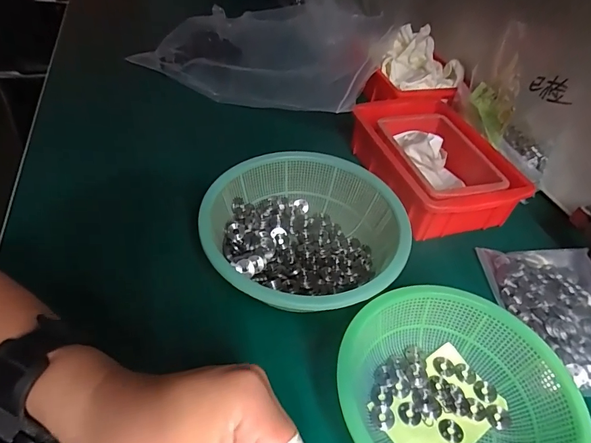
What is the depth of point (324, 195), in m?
0.349
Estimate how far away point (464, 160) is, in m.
0.456
